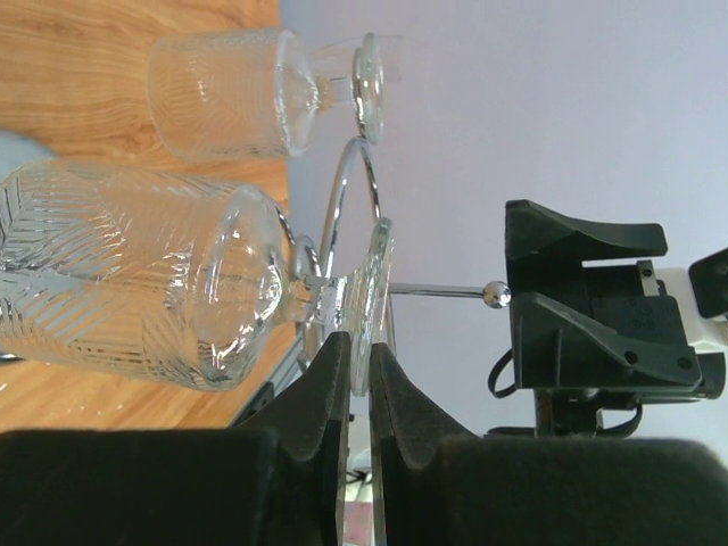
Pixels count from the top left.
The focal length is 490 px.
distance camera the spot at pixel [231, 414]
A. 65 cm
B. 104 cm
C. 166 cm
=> A
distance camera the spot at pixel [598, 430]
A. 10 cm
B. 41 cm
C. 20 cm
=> B
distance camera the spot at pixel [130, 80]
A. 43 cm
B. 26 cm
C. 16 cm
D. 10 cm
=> A
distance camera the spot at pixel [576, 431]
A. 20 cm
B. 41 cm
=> B
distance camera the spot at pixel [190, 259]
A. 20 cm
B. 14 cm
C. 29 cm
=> B
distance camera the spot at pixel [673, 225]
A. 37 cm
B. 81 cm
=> B
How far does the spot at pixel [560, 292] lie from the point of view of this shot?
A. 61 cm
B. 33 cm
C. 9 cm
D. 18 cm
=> B
